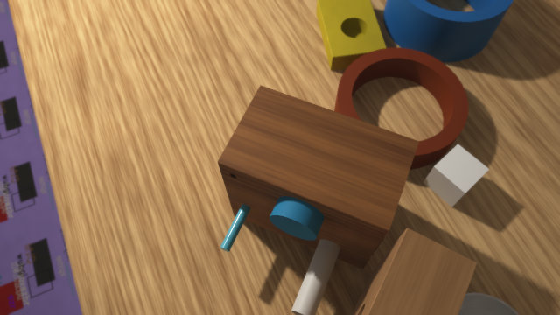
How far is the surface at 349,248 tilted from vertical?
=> Around 0°.
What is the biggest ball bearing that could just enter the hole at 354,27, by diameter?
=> Around 0.023m.
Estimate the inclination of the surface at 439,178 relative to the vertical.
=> Around 1°.
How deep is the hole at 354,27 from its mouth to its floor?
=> Around 0.014m.
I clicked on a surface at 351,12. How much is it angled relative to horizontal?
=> Around 0°.
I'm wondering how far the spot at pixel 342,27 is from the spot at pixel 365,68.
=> Around 0.059m.
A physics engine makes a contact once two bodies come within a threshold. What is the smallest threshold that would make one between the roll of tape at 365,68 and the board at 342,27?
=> Around 0.003m.
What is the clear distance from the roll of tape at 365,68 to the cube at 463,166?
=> Around 0.004m.
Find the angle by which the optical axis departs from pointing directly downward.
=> Around 27°.
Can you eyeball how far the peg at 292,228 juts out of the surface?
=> Around 0.012m.
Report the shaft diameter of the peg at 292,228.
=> Around 0.028m.
